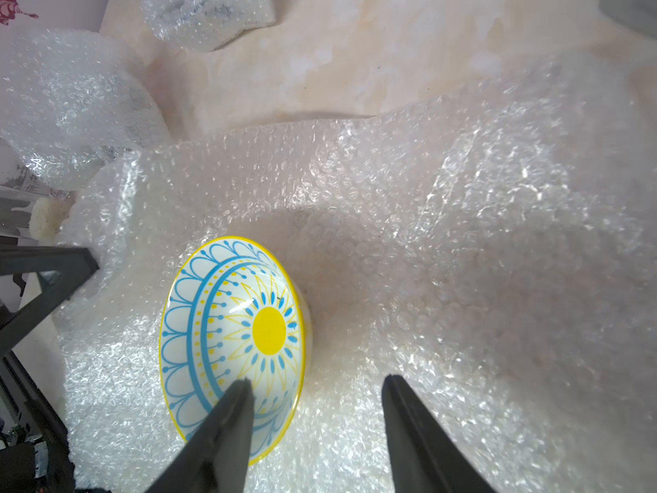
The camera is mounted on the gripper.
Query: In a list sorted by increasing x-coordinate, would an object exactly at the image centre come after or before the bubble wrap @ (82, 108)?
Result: after
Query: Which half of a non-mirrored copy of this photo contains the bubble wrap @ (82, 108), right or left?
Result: left
